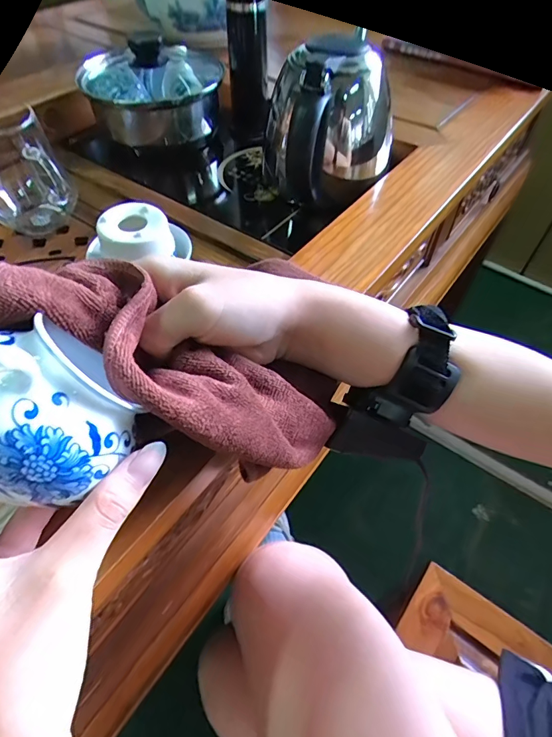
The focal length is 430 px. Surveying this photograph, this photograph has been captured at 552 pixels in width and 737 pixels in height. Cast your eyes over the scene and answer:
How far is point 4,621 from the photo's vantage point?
137 mm

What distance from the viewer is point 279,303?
0.708 ft

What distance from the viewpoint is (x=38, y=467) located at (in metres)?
0.15

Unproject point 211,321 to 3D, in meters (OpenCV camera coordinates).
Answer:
(-0.030, -0.022, 0.197)

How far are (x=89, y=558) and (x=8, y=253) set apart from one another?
368 millimetres

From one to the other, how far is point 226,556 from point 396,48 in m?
0.81

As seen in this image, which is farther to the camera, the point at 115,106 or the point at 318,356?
the point at 115,106

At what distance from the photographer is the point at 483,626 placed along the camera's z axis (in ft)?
1.61

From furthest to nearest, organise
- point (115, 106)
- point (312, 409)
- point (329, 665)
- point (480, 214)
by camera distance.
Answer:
point (480, 214)
point (115, 106)
point (329, 665)
point (312, 409)

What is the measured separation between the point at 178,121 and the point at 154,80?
77 mm

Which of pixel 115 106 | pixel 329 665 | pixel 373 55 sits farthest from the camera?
pixel 115 106

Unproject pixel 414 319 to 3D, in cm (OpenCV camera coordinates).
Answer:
(8.0, -2.9, 24.8)

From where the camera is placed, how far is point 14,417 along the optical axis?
0.14m

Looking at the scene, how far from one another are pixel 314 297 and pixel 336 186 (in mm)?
252

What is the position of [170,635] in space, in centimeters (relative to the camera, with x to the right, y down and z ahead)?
(-8.2, 20.8, 33.5)

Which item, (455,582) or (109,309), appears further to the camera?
(455,582)

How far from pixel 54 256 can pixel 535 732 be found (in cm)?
56.7

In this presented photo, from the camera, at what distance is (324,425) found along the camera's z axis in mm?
245

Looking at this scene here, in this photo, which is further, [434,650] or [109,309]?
[434,650]

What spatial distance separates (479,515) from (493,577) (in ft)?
0.46

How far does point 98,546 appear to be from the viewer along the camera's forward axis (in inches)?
6.13

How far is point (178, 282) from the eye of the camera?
21.0 cm

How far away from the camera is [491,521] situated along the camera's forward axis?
107.3 centimetres
